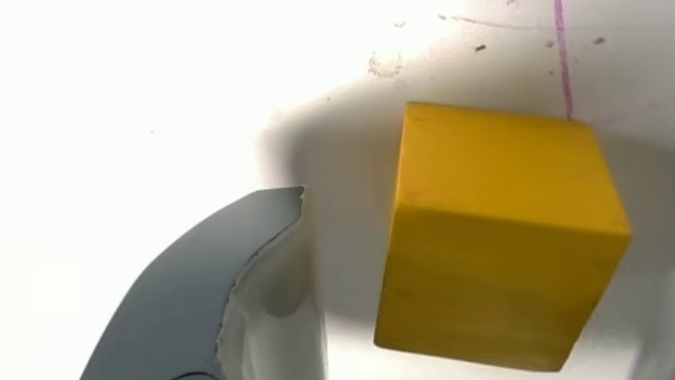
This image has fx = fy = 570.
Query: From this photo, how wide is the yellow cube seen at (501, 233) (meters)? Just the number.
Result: 0.038
